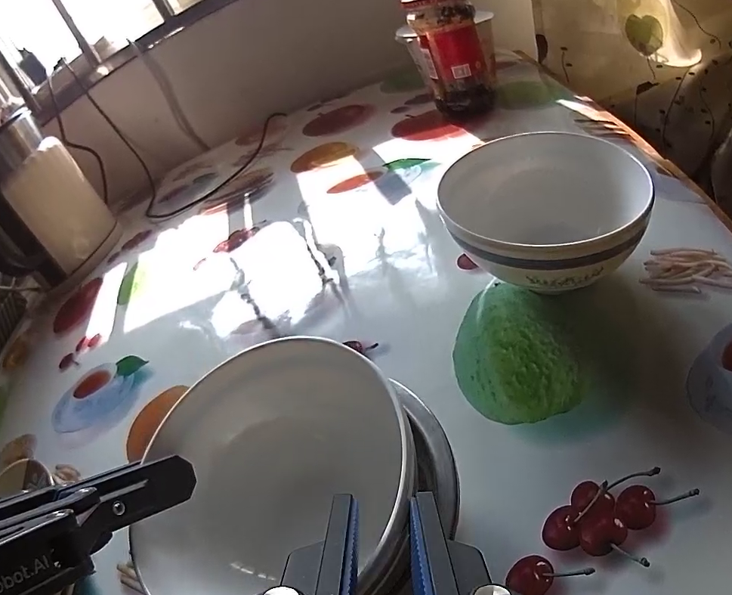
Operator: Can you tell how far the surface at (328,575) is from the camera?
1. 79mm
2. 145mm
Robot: 1
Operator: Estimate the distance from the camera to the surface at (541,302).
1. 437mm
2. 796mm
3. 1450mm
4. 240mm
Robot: 4
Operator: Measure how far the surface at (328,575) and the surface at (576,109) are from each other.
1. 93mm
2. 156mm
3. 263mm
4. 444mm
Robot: 4
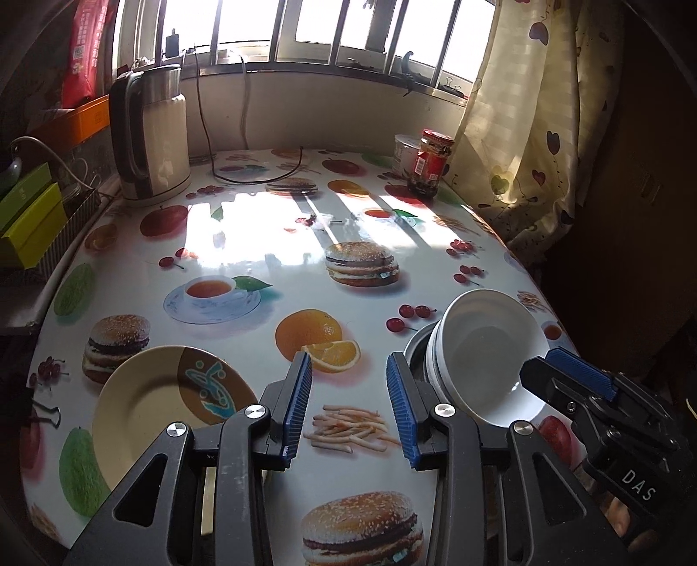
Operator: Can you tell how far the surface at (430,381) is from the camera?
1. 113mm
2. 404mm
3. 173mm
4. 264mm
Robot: 3
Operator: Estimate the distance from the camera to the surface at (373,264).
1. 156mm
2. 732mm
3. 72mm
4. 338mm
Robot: 4
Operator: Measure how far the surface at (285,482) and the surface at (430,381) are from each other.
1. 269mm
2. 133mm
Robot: 2
